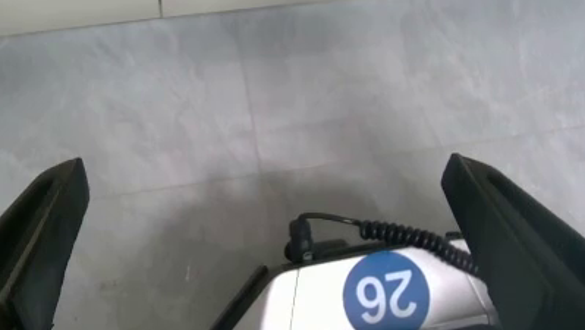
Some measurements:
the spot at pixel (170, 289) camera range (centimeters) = 68.6
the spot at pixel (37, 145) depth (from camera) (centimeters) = 66.3
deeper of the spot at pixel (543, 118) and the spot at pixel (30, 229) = spot at pixel (543, 118)
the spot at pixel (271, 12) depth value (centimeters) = 76.7
